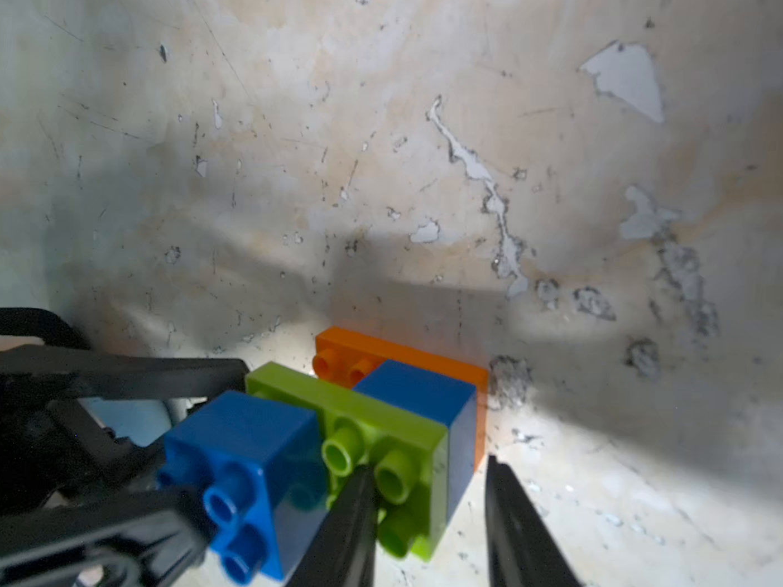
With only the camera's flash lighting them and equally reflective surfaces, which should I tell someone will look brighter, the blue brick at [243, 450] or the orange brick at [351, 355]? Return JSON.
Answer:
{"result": "the blue brick"}
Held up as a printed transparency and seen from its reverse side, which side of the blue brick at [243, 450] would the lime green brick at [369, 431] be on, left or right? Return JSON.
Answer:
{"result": "left"}
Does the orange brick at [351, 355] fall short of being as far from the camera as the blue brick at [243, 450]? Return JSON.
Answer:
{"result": "no"}
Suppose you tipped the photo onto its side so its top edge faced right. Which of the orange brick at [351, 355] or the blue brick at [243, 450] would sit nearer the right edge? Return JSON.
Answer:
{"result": "the orange brick"}
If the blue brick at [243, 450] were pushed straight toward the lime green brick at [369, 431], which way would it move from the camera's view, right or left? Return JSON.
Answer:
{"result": "right"}
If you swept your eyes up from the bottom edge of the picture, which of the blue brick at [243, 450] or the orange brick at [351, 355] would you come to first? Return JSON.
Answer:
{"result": "the blue brick"}
